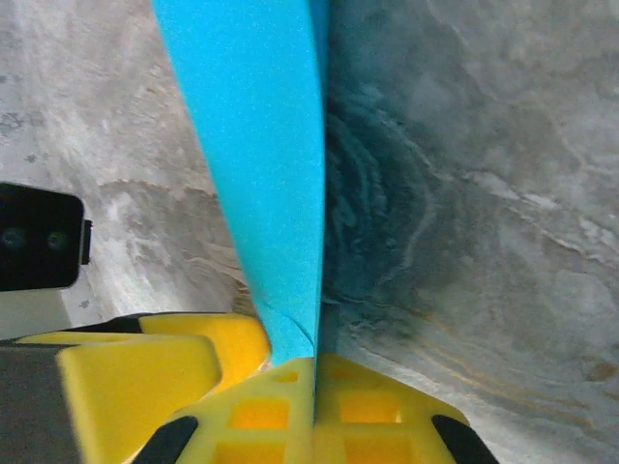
For point 140,346 versus point 141,282, closer to the camera is point 140,346.
From the lens, point 507,413 is about 82 mm away.
Between point 351,181 and point 126,26, the lens is nearest to point 351,181.
In this image, the depth of point 448,151 is roughly 74 mm.
In this image, the depth of point 67,441 is roughly 93 mm.
